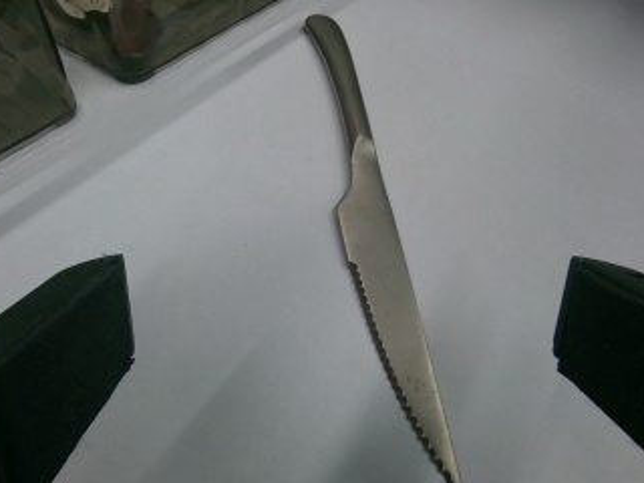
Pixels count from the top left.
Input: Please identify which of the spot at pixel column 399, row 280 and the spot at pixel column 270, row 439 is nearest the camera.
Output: The spot at pixel column 270, row 439 is nearer.
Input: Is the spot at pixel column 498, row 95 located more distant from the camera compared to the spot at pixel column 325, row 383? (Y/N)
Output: Y.
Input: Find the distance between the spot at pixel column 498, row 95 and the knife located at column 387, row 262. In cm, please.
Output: Looks like 13.2 centimetres.
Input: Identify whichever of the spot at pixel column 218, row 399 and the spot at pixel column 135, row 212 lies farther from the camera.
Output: The spot at pixel column 135, row 212 is further.
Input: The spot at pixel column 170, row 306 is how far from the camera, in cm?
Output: About 14.0 centimetres.
